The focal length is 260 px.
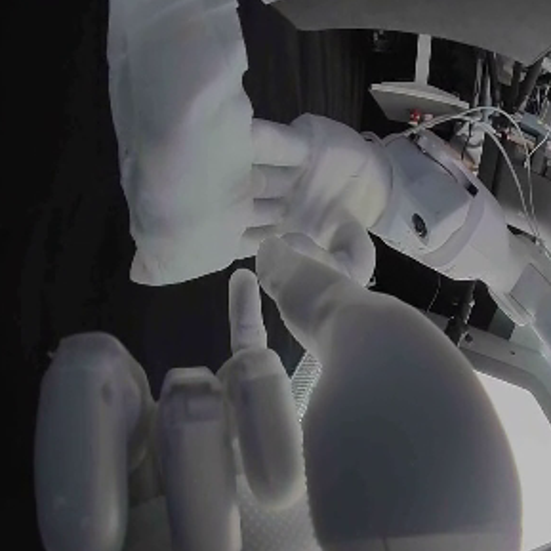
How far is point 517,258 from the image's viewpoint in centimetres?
26.8

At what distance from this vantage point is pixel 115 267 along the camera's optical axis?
602mm

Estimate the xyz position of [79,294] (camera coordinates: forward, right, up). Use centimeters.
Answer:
(51.7, -46.7, -1.2)

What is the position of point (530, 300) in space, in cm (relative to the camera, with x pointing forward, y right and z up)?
(27.8, 39.9, -0.7)

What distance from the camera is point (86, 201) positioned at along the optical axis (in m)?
0.516

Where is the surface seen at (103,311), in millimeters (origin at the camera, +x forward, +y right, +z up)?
(578, -440, -53)

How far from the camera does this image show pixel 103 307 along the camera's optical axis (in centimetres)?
57.9

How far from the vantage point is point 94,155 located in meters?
0.514

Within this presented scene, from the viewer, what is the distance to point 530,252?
276 mm

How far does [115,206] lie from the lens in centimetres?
58.7

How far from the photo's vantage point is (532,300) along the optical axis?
0.277m

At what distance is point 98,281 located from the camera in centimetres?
56.2
